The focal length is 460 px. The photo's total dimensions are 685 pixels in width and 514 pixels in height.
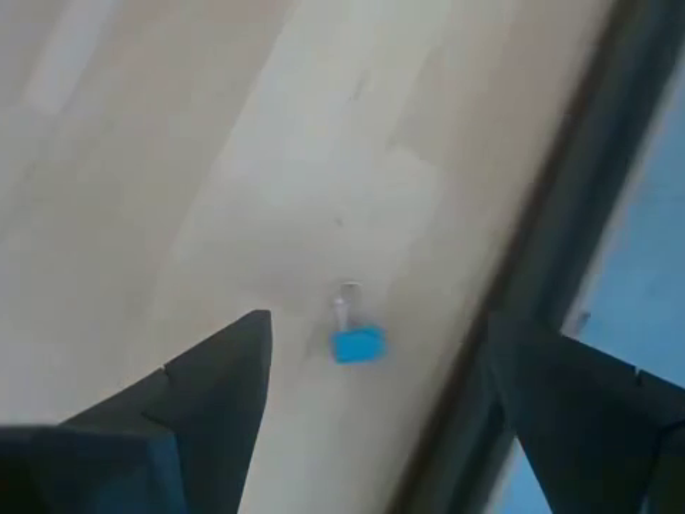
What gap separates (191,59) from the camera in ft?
0.47

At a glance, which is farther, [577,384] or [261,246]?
[261,246]

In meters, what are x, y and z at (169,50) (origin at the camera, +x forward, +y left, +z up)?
(0.142, 0.054, 0.064)

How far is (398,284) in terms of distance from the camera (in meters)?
0.16

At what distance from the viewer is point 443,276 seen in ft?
0.52

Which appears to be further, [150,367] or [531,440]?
[150,367]

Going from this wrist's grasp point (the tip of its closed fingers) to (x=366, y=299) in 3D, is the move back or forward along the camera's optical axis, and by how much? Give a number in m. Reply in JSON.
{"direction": "forward", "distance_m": 0.044}

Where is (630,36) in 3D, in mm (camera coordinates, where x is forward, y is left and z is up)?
(161, -99, 76)

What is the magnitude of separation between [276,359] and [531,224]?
0.10 metres

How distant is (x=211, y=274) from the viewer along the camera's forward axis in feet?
0.48

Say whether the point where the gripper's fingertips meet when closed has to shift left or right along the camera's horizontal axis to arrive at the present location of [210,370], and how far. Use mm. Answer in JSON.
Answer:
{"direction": "left", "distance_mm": 27}

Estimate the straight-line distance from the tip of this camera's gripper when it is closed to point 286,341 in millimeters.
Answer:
48

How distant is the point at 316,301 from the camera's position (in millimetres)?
151

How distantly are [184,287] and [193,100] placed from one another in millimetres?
59

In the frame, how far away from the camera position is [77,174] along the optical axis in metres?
0.14

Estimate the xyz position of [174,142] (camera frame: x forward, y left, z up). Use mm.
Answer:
(142, 53, 36)

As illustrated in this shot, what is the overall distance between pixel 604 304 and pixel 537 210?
4.4cm

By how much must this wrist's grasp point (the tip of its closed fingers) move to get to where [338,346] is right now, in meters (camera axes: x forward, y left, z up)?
(0.040, 0.008, -0.011)

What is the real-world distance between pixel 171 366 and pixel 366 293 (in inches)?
3.48

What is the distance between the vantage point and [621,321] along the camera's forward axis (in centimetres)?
17.1

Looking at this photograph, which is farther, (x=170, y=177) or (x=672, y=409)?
(x=170, y=177)

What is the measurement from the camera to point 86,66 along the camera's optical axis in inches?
5.41

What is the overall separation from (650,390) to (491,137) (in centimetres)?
11.0

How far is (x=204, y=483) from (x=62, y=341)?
0.324 feet

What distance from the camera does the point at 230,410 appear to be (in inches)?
2.90
